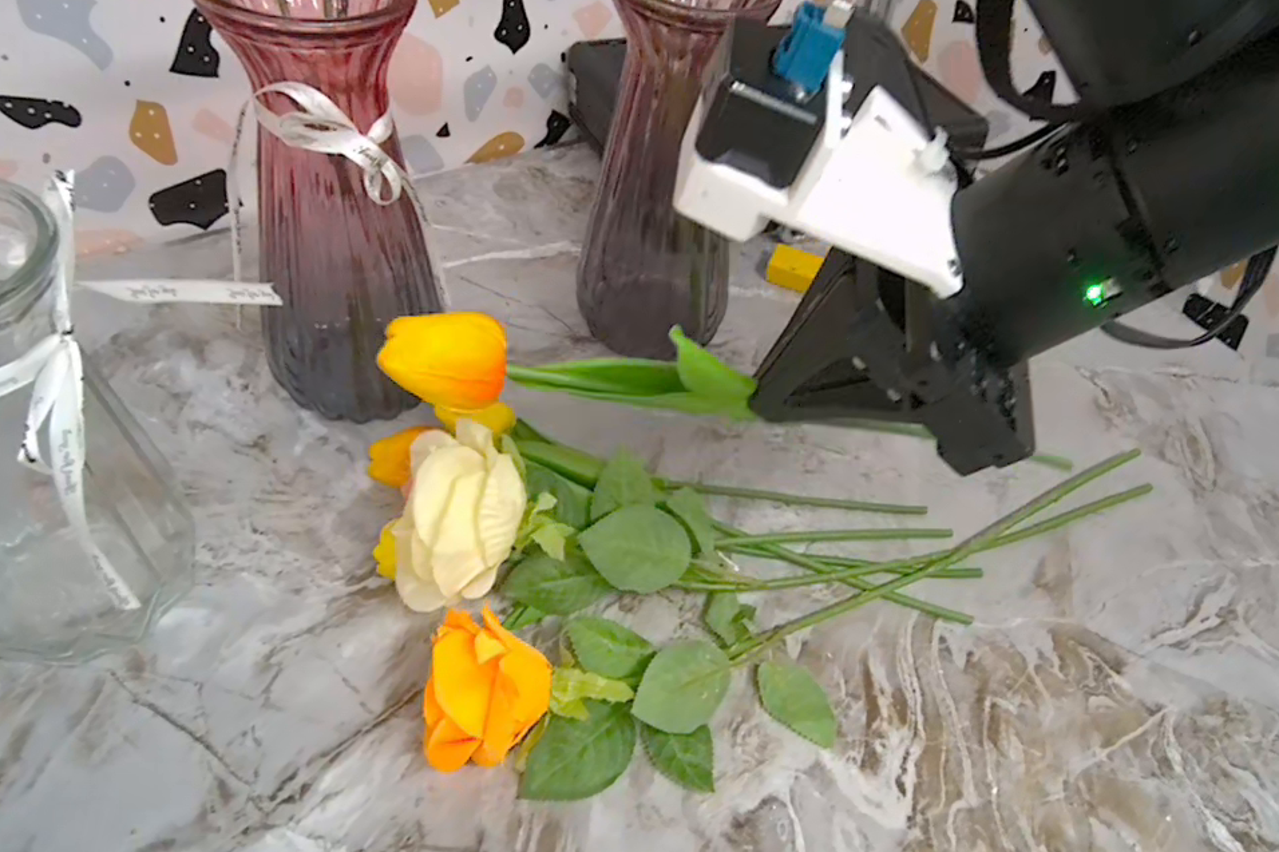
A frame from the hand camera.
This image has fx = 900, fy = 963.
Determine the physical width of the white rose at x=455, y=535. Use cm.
~5.0 cm

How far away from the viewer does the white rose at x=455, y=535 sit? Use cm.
~40.2 cm

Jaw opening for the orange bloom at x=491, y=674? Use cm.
~5.2 cm

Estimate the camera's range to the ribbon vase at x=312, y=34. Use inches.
~14.5 in

